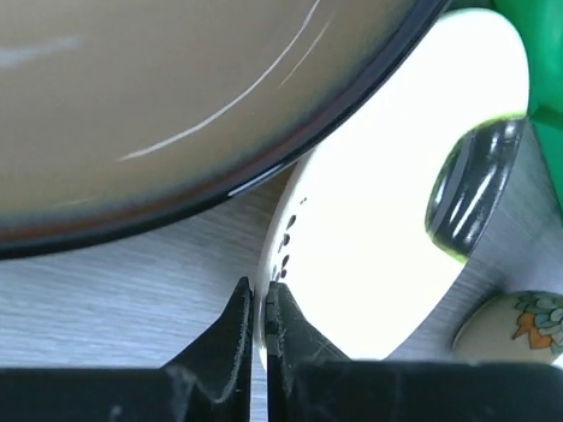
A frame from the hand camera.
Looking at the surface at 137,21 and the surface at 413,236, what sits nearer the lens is the surface at 137,21.
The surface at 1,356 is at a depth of 14 centimetres.
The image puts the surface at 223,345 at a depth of 9 centimetres.
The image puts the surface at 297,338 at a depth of 10 centimetres.
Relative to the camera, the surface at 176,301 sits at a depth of 17 centimetres.
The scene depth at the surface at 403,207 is 21 centimetres.
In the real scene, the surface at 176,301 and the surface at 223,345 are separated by 8 centimetres, point to point.
